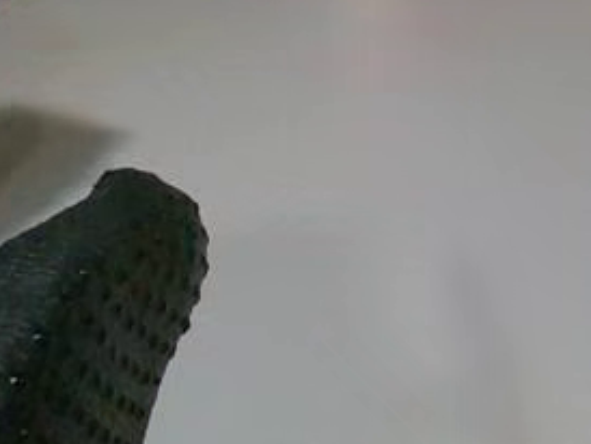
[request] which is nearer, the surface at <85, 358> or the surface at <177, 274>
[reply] The surface at <85, 358>.
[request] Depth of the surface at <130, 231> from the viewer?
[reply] Approximately 8.5 centimeters.
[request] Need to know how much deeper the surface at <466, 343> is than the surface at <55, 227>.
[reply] Approximately 19.5 centimeters.
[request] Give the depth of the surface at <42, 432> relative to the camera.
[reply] Approximately 7.0 centimeters.
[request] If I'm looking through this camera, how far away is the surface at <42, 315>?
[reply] Approximately 7.2 centimeters.
